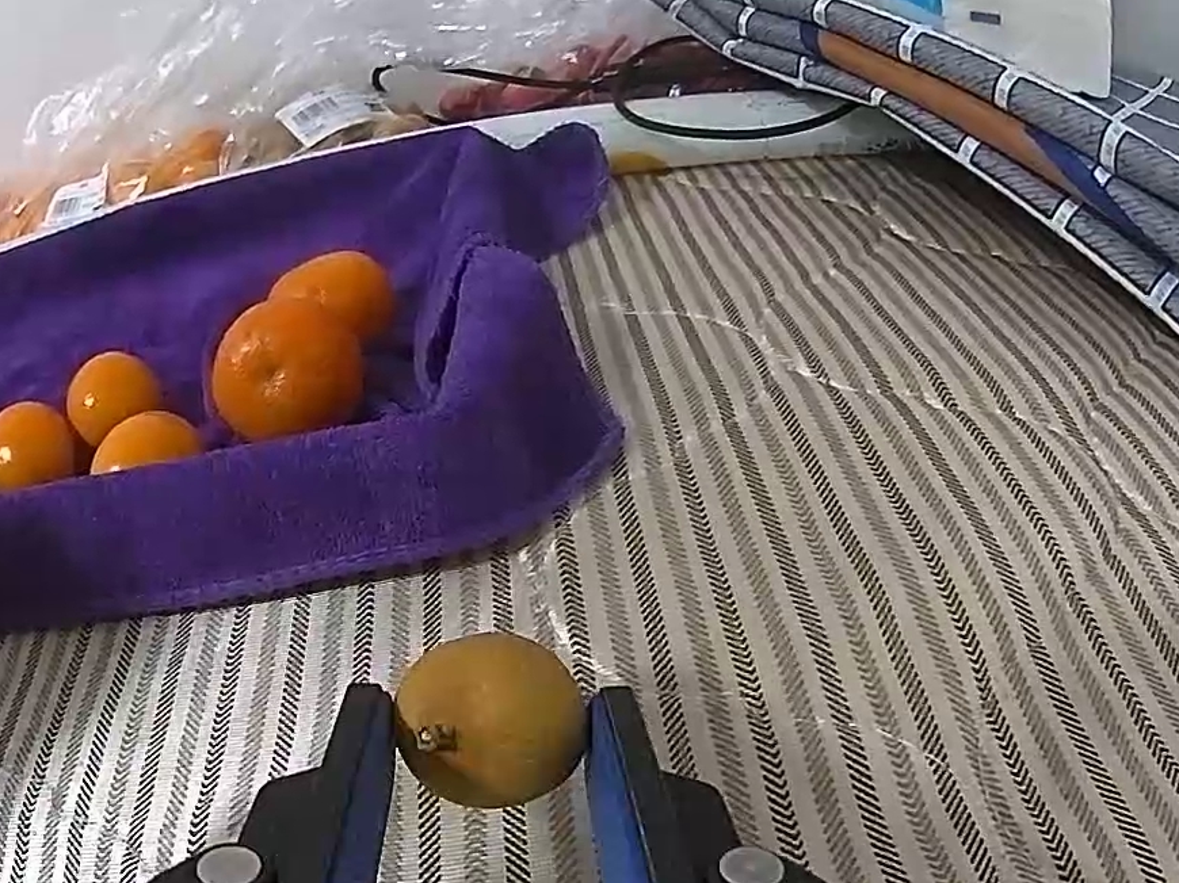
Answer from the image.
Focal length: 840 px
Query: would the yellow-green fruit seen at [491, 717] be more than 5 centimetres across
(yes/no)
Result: no
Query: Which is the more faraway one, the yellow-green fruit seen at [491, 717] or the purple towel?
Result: the purple towel
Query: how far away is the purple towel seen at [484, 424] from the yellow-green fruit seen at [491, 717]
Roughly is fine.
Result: 8 centimetres
